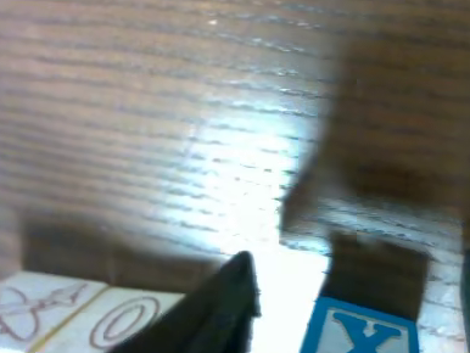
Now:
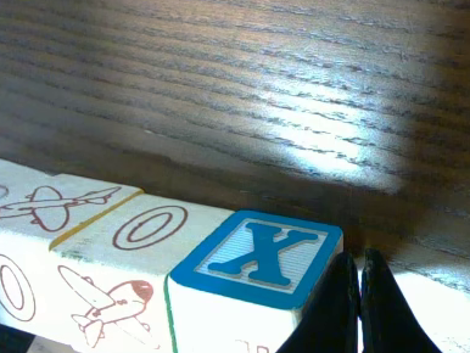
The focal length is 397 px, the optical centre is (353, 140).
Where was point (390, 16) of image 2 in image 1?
[317, 132]
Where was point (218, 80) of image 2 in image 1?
[171, 183]
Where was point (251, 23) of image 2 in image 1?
[201, 136]
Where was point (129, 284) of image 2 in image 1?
out of view
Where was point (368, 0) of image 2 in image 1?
[299, 120]
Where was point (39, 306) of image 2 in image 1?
out of view
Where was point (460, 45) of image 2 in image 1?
[372, 154]
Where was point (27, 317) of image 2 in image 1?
out of view
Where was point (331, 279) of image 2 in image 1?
on the gripper
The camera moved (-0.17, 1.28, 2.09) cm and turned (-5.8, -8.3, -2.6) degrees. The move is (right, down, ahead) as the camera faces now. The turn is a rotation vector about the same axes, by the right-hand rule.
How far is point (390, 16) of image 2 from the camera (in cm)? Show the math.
In image 1: (317, 132)
Lens distortion: small
With the camera's turn undone = (317, 132) rotated by (5.8, 8.3, 2.6) degrees = (376, 91)
Parallax in y = 91 − 16 = 75 px
Pixels from centre = 91 − 140 = -49 px
Depth = (focal length × move down − pixels from centre × move ahead) / parallax = (397 × 1.28 − (-49) × 2.09) / 75 = (508.16 − (-102.41)) / 75 = 610.57 / 75 = 8.1 cm
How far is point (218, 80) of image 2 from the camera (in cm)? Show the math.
In image 1: (171, 183)
Lens distortion: small
With the camera's turn undone = (171, 183) rotated by (5.8, 8.3, 2.6) degrees = (237, 135)
Parallax in y = 135 − 80 = 55 px
Pixels from centre = 135 − 140 = -5 px
Depth = (focal length × move down − pixels from centre × move ahead) / parallax = (397 × 1.28 − (-5) × 2.09) / 55 = (508.16 − (-10.45)) / 55 = 518.61 / 55 = 9.4 cm
